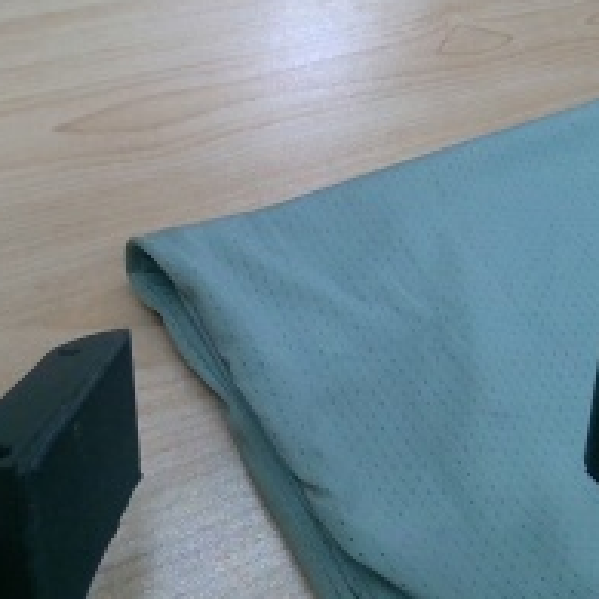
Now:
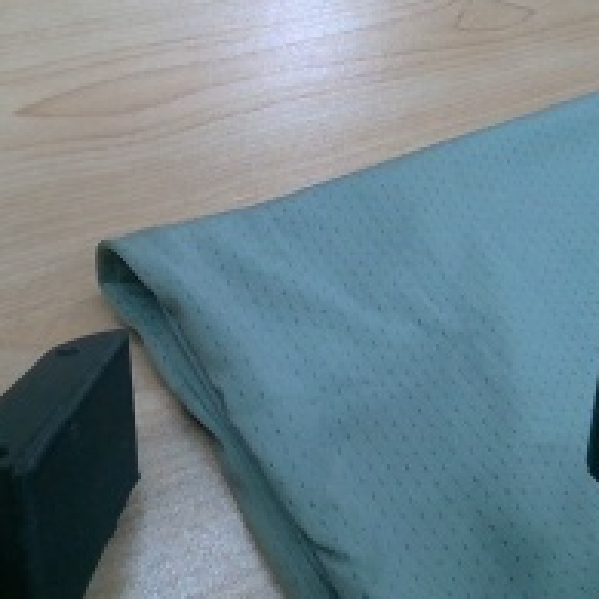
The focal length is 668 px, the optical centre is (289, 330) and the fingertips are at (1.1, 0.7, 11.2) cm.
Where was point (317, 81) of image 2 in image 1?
[315, 101]
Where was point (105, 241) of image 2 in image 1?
[133, 238]
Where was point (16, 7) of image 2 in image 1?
[53, 37]
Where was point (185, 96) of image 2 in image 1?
[200, 115]
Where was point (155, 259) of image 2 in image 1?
[174, 253]
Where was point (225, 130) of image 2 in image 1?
[234, 144]
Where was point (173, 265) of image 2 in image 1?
[189, 259]
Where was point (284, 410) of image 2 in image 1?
[279, 376]
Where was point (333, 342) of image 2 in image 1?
[322, 324]
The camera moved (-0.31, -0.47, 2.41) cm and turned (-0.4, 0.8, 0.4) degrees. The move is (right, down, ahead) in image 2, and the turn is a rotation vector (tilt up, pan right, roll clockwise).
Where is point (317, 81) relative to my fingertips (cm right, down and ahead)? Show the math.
Same point in image 1: (315, 101)
Lens distortion: small
Corrected for the turn = (315, 101) rotated by (0.4, -0.8, -0.4) degrees = (304, 96)
Disparity in y = 96 − 81 = 15 px
Pixels from centre = 96 − 330 = -234 px
Depth = (focal length × move down − pixels from centre × move ahead) / disparity = (668 × (-0.47) − (-234) × 2.41) / 15 = (-313.96 − (-563.94)) / 15 = 249.98 / 15 = 16.7 cm
Right of the camera = (x − centre x) × depth / focal length = (317 − 289) × 16.7 / 668 = 0.7 cm
Down from the camera = (y − centre y) × depth / focal length = (81 − 330) × 16.7 / 668 = -6.2 cm
Offset = (right, down, depth) − fingertips = (0.7, -6.2, 16.7) − (1.1, 0.7, 11.2) = (-0.4, -6.9, 5.5) cm
Would the fingertips close on that exact spot? no
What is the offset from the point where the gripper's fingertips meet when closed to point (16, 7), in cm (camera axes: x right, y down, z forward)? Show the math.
Same point in image 1: (53, 37)
Lens distortion: small
Corrected for the turn = (53, 37) rotated by (0.4, -0.8, -0.4) degrees = (40, 32)
Disparity in y = 32 − 7 = 25 px
Pixels from centre = 32 − 330 = -298 px
Depth = (focal length × move down − pixels from centre × move ahead) / disparity = (668 × (-0.47) − (-298) × 2.41) / 25 = (-313.96 − (-718.18)) / 25 = 404.22 / 25 = 16.2 cm
Right of the camera = (x − centre x) × depth / focal length = (16 − 289) × 16.2 / 668 = -6.6 cm
Down from the camera = (y − centre y) × depth / focal length = (7 − 330) × 16.2 / 668 = -7.8 cm
Offset = (right, down, depth) − fingertips = (-6.6, -7.8, 16.2) − (1.1, 0.7, 11.2) = (-7.7, -8.5, 5.0) cm
Would the fingertips close on that exact spot? no
